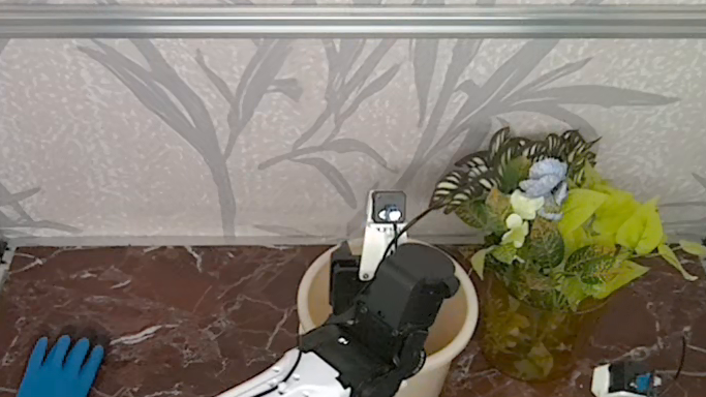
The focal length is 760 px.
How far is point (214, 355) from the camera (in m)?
1.10
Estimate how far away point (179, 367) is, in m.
1.08
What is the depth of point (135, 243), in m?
1.25
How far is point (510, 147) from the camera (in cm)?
99.9
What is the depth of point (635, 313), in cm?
114.9
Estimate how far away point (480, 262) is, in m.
0.92
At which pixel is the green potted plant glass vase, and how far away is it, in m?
(557, 239), 0.938 m
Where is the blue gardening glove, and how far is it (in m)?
(53, 387), 1.045 m
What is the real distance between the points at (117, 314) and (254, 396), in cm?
62.4
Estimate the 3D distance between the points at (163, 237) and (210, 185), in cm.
14.2
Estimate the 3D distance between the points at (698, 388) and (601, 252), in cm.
29.7
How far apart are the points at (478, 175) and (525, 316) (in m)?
0.22
